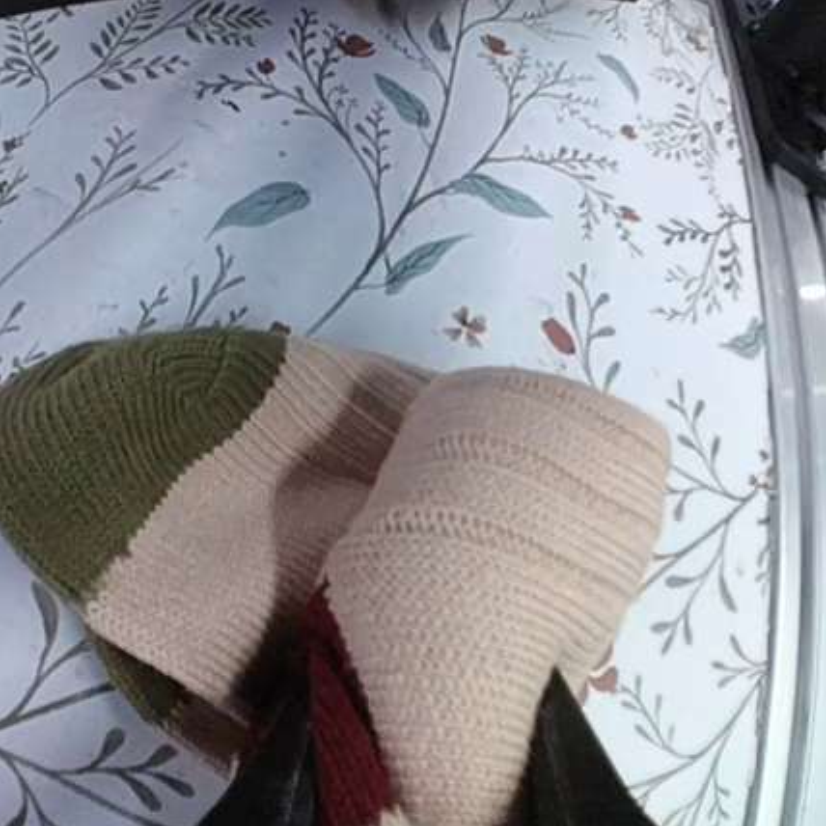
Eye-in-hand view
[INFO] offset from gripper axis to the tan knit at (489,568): 0.8 centimetres to the right; 3.1 centimetres up
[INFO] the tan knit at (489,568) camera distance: 7.7 centimetres
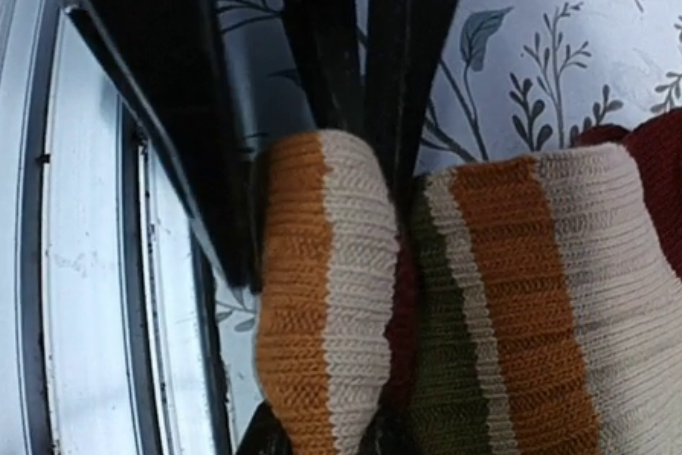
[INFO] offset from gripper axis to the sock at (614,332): 5.9 centimetres to the right; 1.5 centimetres up
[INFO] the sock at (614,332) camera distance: 9.1 centimetres
